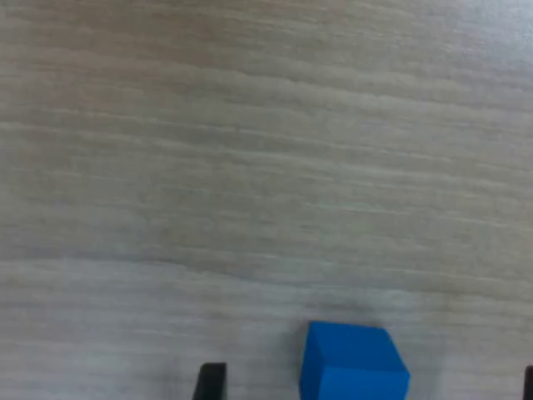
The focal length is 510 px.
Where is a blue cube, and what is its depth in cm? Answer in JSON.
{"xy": [352, 362], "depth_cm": 14.6}
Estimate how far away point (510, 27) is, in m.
0.144
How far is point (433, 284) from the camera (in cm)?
16.5
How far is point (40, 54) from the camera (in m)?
0.138
